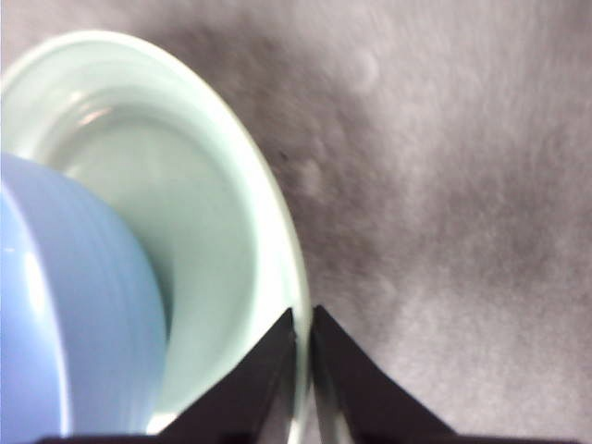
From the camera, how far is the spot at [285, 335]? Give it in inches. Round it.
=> approx. 4 inches
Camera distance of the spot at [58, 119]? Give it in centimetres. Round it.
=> approx. 18 centimetres
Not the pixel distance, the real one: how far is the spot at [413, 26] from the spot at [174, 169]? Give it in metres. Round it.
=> approx. 0.10 metres
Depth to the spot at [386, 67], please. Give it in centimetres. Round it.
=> approx. 15 centimetres
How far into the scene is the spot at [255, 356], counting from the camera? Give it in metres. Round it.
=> approx. 0.09 metres
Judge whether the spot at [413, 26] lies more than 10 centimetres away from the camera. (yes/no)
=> yes
